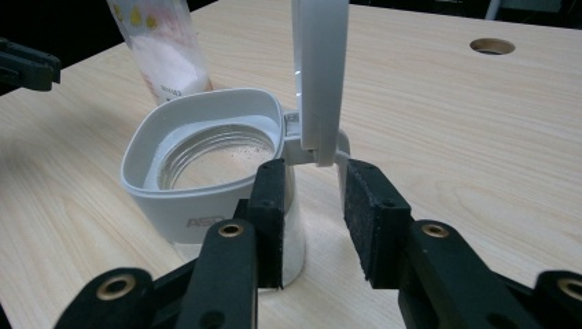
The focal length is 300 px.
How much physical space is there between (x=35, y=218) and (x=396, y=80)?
15.11 inches

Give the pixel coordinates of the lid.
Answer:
(319, 76)

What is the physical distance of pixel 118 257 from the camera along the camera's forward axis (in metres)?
0.220

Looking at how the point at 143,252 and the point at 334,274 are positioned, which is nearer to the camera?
the point at 334,274

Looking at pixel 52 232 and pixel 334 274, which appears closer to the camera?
pixel 334 274

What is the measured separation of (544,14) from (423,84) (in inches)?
58.04

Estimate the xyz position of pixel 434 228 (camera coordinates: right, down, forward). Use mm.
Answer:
(34, 15, 71)

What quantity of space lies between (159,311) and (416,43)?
0.441m

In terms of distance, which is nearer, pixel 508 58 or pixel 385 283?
pixel 385 283

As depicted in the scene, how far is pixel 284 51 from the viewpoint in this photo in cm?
43.3

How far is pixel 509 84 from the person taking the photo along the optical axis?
31.5 cm

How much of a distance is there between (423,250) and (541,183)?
22.7cm

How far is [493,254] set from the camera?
18.9 centimetres

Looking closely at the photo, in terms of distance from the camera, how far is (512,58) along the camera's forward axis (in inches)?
13.77

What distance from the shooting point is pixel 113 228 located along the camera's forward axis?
0.240 meters

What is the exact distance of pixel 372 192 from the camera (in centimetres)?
8.0

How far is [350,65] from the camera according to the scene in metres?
0.383

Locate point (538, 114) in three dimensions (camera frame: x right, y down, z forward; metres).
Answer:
(0.232, -0.047, 0.277)
